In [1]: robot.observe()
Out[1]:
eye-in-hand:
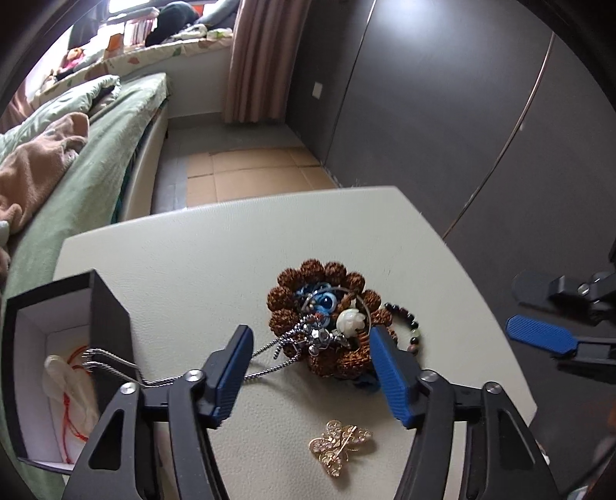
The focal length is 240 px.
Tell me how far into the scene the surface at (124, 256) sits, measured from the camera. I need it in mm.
Roughly 169 millimeters from the viewpoint.
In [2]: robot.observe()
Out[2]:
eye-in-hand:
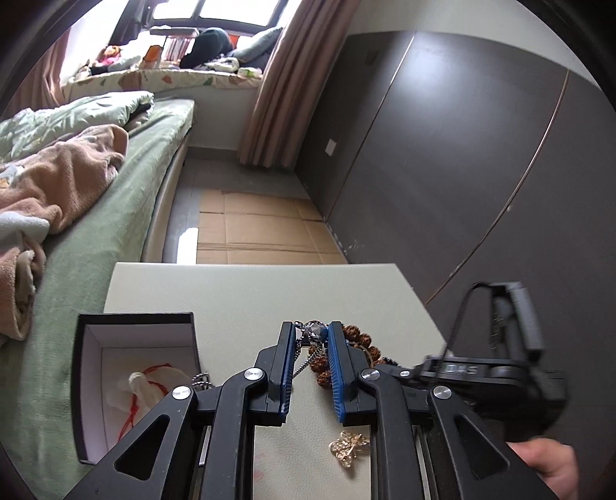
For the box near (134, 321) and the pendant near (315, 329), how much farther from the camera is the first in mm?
The box near (134, 321) is farther by 22 millimeters.
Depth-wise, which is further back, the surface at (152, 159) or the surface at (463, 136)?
It's the surface at (463, 136).
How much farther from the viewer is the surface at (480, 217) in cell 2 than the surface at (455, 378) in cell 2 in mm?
It's 431 millimeters deeper.
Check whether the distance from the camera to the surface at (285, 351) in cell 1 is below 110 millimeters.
No
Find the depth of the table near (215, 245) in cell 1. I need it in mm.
Around 198 millimeters.
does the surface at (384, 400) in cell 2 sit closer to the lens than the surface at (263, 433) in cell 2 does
Yes
